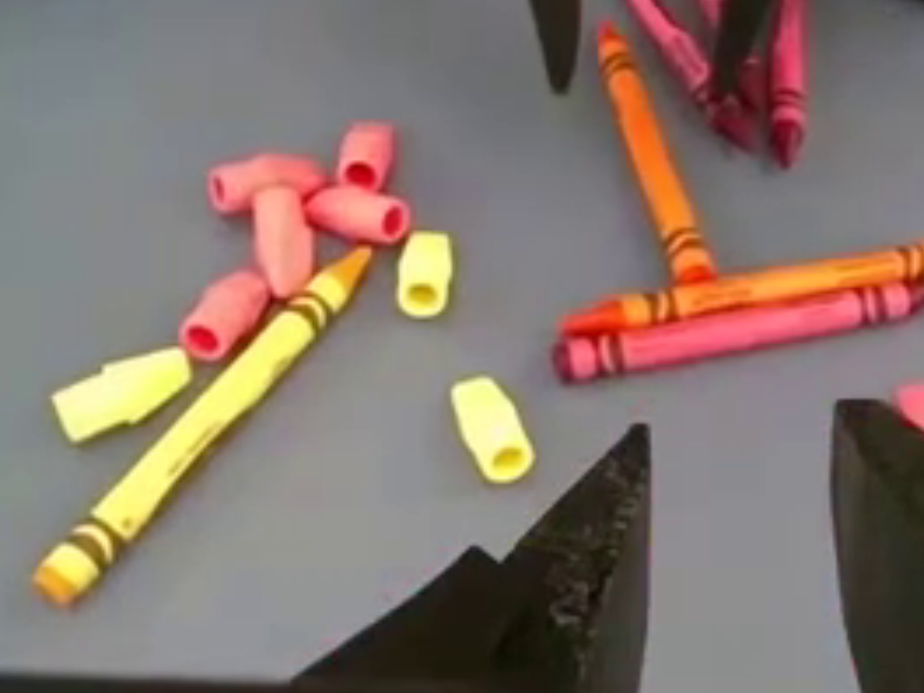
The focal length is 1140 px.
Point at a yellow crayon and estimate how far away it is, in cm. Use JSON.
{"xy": [75, 565], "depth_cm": 19.4}
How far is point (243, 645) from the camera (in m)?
0.197
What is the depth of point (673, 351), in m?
0.237
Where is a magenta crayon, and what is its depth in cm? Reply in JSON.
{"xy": [656, 348], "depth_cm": 23.6}
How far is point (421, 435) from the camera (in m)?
0.226
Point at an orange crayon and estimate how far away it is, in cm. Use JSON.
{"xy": [687, 257], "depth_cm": 25.1}
